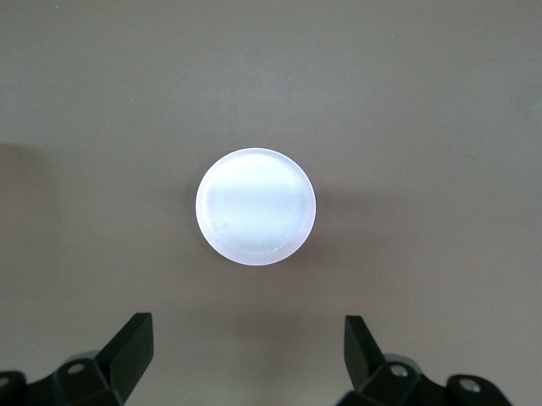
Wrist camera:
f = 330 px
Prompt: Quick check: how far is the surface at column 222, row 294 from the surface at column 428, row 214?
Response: Around 36.2 cm.

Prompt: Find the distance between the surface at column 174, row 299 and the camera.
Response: Around 55.2 cm.

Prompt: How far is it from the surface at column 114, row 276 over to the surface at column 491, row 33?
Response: Around 69.7 cm.

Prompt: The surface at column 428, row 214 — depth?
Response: Around 52.5 cm.

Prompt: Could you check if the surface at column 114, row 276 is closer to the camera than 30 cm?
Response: No.

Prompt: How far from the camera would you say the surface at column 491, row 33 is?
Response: Around 47.7 cm.

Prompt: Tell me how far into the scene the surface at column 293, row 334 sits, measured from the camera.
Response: Around 56.3 cm.

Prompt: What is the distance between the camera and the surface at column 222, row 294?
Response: Around 55.1 cm.

